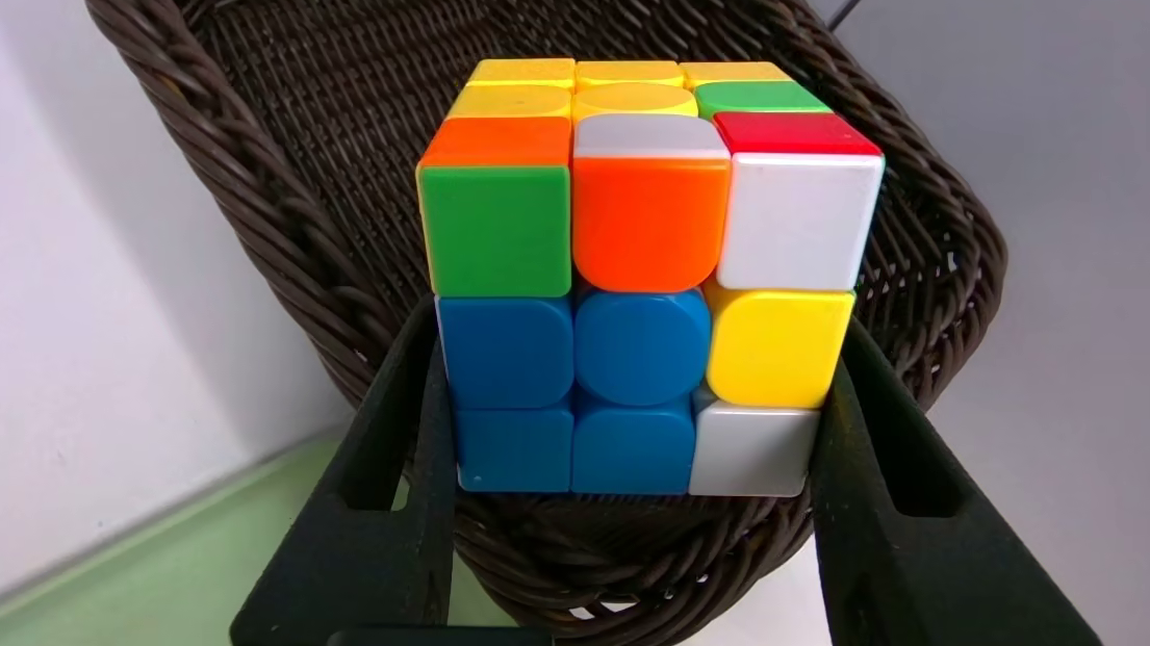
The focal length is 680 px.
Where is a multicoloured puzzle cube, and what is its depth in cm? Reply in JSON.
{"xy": [647, 190], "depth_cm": 8.8}
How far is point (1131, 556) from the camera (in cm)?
22.7
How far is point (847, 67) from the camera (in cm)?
21.8
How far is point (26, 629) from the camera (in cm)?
16.9
